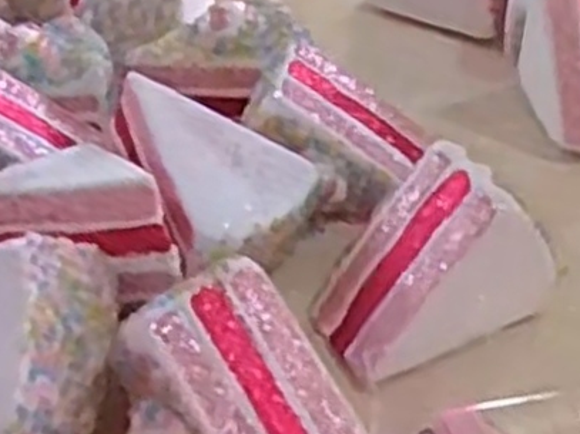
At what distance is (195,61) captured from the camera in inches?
19.97

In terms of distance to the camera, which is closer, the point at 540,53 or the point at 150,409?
the point at 150,409

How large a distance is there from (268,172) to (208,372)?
0.095 meters

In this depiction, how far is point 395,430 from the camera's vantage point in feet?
1.237

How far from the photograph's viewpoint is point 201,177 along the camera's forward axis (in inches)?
16.07

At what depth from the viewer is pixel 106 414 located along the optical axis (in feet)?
1.261

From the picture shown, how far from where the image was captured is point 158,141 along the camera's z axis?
416 millimetres

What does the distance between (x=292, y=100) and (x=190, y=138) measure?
0.178ft

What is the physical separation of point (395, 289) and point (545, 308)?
0.064 meters

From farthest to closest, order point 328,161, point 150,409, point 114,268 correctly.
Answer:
point 328,161 > point 114,268 > point 150,409

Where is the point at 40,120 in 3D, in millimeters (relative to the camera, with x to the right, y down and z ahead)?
(-106, -42, 475)

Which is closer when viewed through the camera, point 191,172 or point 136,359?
point 136,359

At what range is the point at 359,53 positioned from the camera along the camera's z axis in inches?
22.81

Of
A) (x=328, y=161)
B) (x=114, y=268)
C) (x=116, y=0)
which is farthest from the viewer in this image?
(x=116, y=0)

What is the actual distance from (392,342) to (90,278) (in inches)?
4.28

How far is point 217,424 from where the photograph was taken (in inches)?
13.81

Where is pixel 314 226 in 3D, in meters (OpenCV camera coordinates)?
(0.011, 0.004, 0.481)

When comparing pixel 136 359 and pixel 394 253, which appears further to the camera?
pixel 394 253

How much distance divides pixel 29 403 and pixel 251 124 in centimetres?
15.6

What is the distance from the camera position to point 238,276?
365mm

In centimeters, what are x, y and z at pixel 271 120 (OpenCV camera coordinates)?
(-0.8, -4.0, 44.8)

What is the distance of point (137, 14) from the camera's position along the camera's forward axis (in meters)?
0.552
